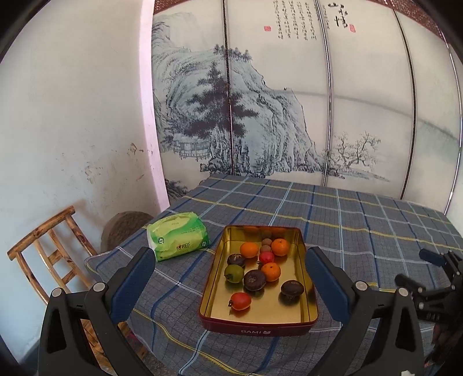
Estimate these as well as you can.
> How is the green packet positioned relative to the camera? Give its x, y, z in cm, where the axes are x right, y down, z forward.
-11.3, 8.4, 37.7
